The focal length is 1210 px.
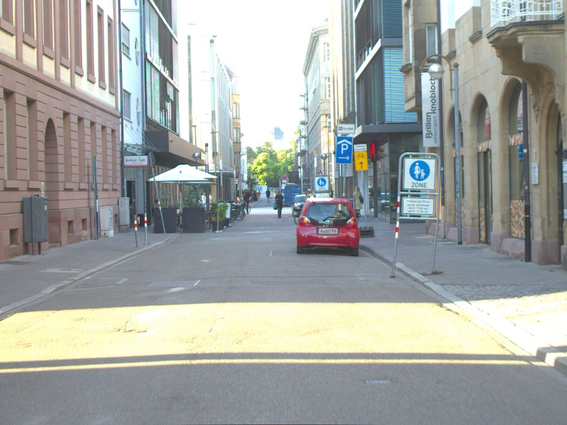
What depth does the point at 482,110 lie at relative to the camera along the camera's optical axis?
30306 mm

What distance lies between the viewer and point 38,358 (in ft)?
39.7

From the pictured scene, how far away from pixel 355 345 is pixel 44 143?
21589 millimetres

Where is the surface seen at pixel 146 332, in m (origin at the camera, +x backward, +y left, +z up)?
(-14.17, 1.60, -1.39)

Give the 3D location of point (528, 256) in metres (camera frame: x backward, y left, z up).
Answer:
(-24.70, -4.97, -0.90)

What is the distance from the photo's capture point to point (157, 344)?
13.0 meters

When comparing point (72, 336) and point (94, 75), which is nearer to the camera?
point (72, 336)

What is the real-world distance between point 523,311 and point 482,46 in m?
15.3

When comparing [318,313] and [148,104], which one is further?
[148,104]

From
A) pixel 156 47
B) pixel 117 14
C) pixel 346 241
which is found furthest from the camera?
pixel 156 47

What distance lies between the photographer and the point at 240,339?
13.2 m

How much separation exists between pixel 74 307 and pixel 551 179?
377 inches

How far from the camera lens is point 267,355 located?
38.8ft

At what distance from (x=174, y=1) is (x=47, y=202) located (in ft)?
137

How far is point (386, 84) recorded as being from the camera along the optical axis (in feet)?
186

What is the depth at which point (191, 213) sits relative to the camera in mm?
48148

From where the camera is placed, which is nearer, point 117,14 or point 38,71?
point 38,71

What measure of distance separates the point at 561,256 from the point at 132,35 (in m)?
30.9

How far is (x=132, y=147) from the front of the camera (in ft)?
165

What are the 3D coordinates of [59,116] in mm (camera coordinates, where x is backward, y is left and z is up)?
(-34341, 6339, 2696)

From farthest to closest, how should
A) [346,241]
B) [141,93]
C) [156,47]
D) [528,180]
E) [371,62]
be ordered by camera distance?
[371,62] → [156,47] → [141,93] → [346,241] → [528,180]

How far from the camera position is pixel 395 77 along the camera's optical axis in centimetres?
5116

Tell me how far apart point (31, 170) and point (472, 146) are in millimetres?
11188
